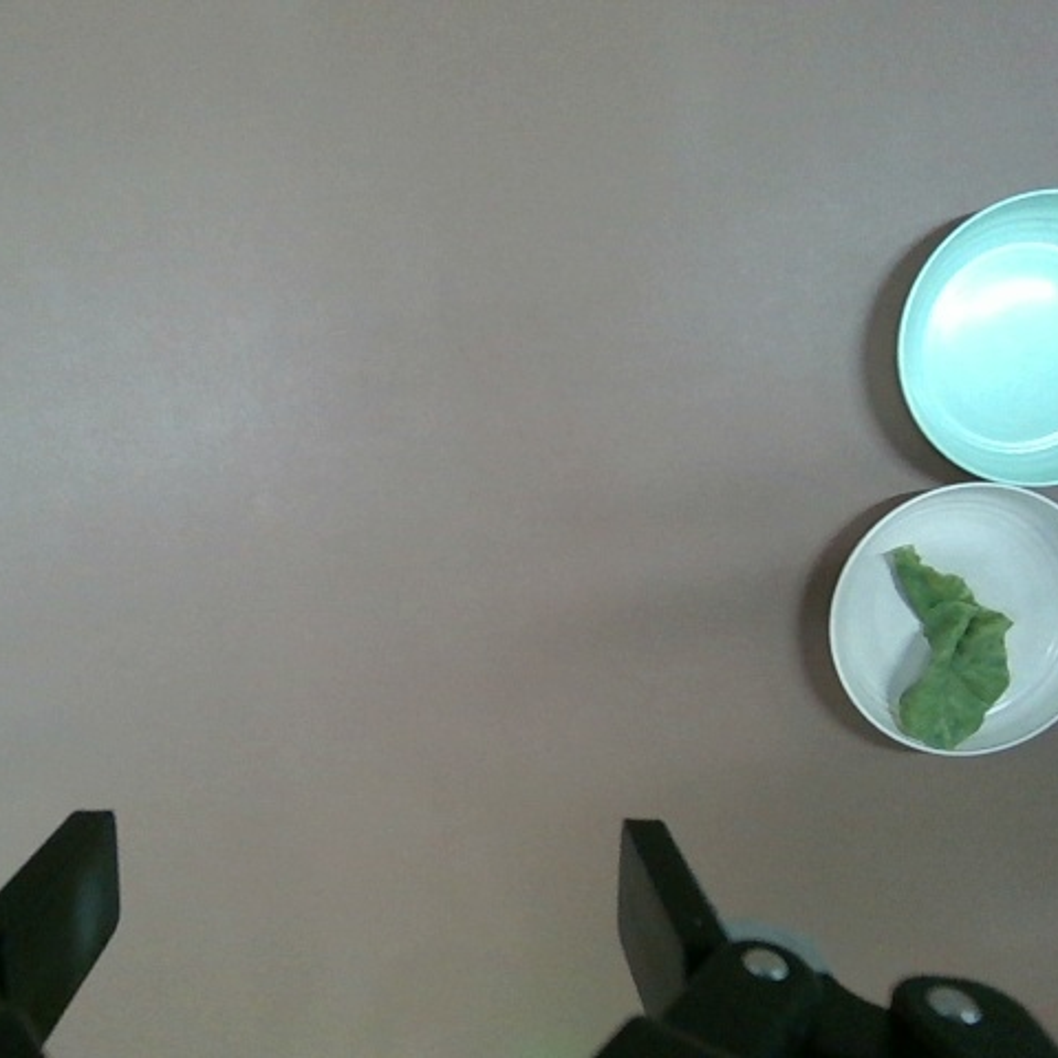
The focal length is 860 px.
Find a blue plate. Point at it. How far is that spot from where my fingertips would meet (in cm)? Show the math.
Where the fingertips would meet: pixel (370, 861), depth: about 16.4 cm
Blue plate: pixel (1012, 320), depth: about 59.5 cm
Forward = object depth - fingertip depth = 59.5 - 16.4 = 43.1 cm
Right of the fingertips: about 42.5 cm
Down from the fingertips: about -21.5 cm
Total distance = sqrt(forward^2 + right^2 + down^2) = sqrt(43.1^2 + 42.5^2 + (-21.5)^2) = 64.2 cm
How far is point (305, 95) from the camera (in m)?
0.591
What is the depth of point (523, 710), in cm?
64.2
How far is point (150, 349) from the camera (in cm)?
61.5
